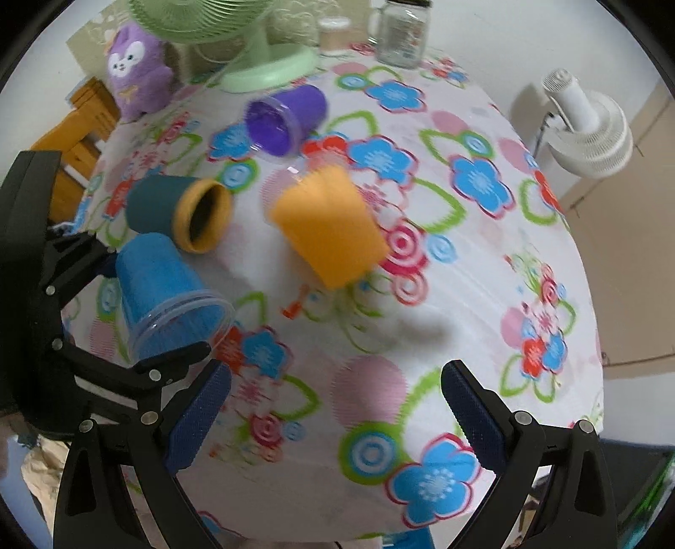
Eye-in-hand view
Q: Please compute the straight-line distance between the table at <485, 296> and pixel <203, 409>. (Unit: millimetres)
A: about 220 mm
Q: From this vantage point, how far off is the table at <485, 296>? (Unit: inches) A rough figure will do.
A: about 8 in
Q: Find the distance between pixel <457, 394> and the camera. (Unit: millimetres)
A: about 92 mm
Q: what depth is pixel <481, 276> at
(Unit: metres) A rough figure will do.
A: about 0.20 m
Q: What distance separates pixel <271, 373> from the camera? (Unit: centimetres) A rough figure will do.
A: about 19 cm
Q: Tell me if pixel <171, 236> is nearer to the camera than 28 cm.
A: yes
